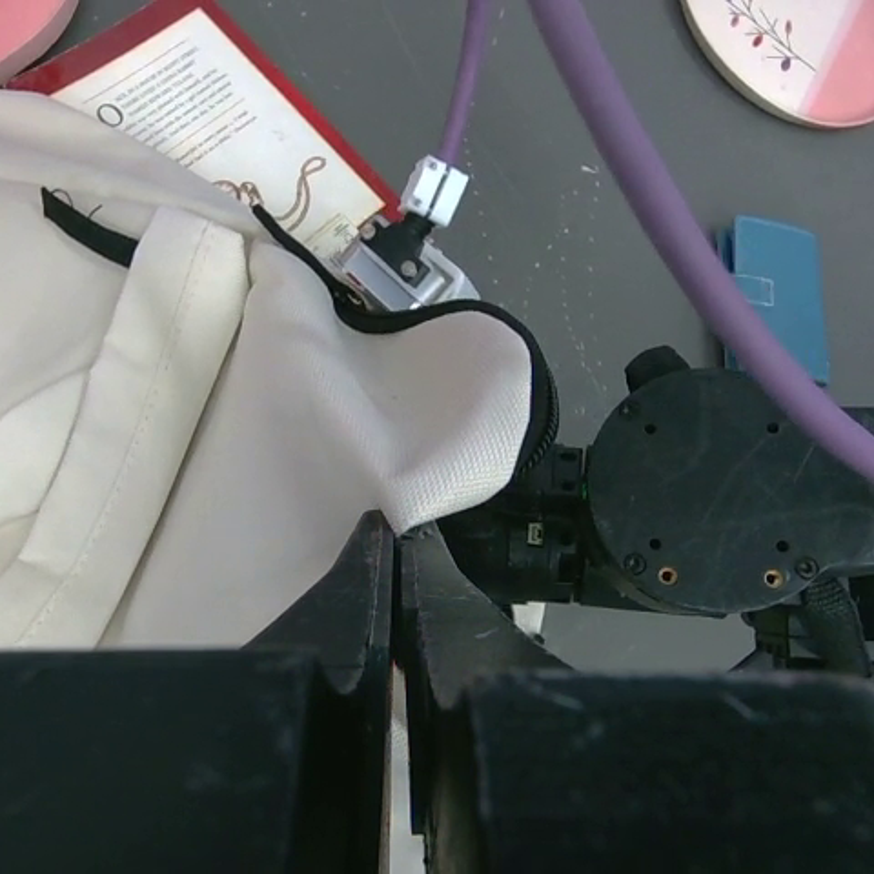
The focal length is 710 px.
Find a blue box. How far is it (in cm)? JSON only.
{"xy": [771, 274], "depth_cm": 45.4}
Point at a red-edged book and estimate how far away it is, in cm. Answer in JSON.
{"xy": [213, 119], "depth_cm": 39.6}
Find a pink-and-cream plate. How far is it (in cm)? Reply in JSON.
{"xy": [805, 55], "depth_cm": 52.4}
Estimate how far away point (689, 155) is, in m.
0.49
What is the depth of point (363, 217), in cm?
40.6
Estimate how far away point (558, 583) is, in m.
0.23
